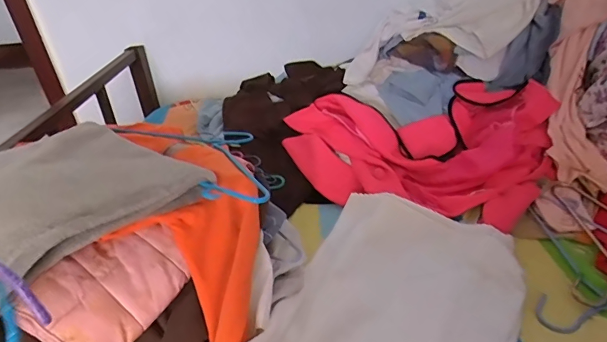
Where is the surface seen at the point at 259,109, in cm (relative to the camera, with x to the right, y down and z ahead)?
(-12.0, -16.7, 119.8)

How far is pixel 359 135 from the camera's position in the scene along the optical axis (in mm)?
981

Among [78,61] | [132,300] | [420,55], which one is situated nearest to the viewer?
[132,300]

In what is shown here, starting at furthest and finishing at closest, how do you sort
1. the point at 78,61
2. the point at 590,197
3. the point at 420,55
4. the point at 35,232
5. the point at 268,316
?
the point at 78,61
the point at 420,55
the point at 590,197
the point at 268,316
the point at 35,232

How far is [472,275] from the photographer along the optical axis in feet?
2.201

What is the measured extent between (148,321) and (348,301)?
286 millimetres

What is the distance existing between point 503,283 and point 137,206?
20.43 inches

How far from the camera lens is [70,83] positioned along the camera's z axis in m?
1.376

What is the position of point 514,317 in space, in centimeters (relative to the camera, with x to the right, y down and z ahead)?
(29.0, 20.2, 60.5)

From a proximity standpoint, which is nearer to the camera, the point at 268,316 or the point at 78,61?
the point at 268,316

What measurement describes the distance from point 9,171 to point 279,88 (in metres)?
0.845

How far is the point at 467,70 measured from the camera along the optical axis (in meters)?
1.163

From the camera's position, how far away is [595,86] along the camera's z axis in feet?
2.554

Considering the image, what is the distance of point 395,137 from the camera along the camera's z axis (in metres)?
1.006

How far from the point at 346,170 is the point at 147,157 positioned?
469mm

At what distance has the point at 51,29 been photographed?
1288mm

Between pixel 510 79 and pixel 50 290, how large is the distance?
1073mm

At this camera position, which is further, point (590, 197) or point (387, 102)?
point (387, 102)

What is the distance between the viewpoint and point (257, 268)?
589 millimetres

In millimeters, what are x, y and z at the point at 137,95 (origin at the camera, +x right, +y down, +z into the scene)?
(-498, -227, 1316)

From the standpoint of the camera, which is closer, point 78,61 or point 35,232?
point 35,232

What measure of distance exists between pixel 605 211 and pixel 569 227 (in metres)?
0.077

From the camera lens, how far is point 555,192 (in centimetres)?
84.1
